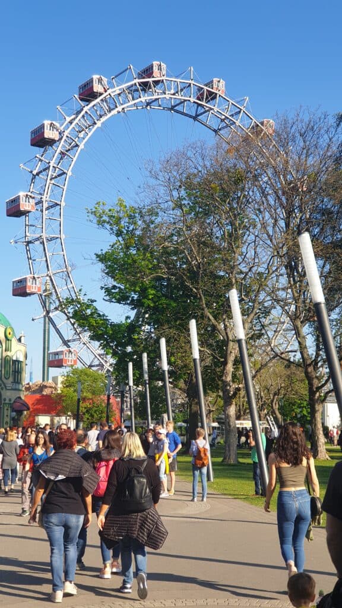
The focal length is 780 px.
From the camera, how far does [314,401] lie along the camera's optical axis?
37.2 metres

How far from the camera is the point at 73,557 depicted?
8.46 metres

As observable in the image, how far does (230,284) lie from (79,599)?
26.9 meters

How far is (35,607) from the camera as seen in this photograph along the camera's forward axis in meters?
7.83

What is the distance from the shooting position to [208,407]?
63.4 metres

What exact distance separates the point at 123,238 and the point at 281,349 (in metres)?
11.0

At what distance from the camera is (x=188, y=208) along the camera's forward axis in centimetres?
3559

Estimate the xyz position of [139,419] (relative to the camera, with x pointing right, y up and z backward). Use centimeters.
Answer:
(-288, -1068, -7244)

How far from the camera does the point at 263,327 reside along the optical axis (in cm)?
3612

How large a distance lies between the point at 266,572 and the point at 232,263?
2468 centimetres

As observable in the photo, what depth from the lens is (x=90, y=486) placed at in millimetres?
8477

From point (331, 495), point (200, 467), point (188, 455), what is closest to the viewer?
point (331, 495)

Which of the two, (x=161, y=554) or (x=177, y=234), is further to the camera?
(x=177, y=234)

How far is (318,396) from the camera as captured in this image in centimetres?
3738

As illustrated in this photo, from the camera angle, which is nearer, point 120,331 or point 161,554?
point 161,554

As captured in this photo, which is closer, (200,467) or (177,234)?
(200,467)

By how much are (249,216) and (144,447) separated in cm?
1486

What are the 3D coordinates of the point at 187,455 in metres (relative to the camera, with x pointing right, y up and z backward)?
(1.07, -9.61, -49.62)

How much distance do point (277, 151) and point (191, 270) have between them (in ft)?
23.7

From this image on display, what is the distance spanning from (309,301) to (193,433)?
1386 cm

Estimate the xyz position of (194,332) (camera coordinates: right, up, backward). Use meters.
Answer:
(0.71, -0.85, -23.55)

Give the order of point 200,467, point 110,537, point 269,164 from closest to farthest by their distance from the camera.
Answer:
point 110,537 < point 200,467 < point 269,164

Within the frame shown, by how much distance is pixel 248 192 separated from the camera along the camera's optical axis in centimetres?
3266
